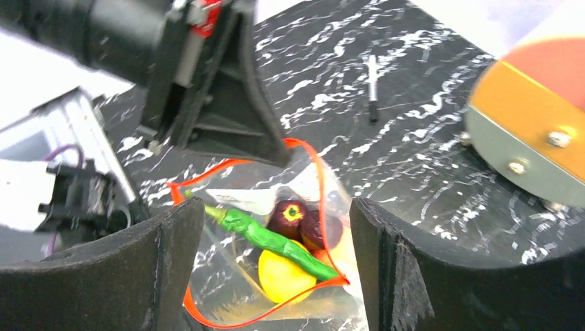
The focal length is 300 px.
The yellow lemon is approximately 5.7 centimetres in width.
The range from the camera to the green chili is 32.6 centimetres.
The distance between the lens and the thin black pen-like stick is 56.5 centimetres.
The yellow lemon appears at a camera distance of 33.4 centimetres.
